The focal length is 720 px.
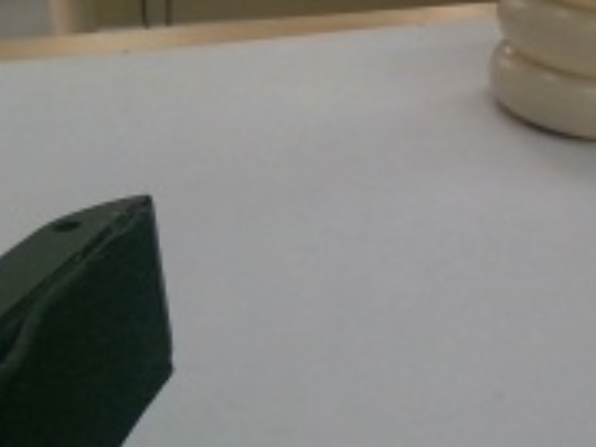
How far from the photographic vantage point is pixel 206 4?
1.627m

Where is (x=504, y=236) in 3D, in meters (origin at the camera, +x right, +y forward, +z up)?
(0.081, 0.274, -0.005)

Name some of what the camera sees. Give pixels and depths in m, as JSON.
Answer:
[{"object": "cup", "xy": [594, 24], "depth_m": 0.314}]

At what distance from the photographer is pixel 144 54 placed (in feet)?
1.417

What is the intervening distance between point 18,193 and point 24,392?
0.799ft

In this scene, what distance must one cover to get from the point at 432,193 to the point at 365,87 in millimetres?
120

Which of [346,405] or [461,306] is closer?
[346,405]

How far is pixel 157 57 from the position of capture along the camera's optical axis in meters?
0.429

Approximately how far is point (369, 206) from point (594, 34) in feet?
0.448

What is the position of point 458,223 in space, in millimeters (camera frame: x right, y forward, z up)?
(64, 282, 0)

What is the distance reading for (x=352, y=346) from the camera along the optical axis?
0.222 metres

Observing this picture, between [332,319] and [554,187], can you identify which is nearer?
[332,319]

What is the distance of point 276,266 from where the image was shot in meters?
0.258

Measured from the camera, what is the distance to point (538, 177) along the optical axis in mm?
315

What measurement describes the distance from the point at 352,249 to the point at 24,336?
0.201 m

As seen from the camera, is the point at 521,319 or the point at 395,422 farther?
the point at 521,319

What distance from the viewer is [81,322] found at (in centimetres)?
8.0

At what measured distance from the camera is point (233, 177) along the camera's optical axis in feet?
1.022
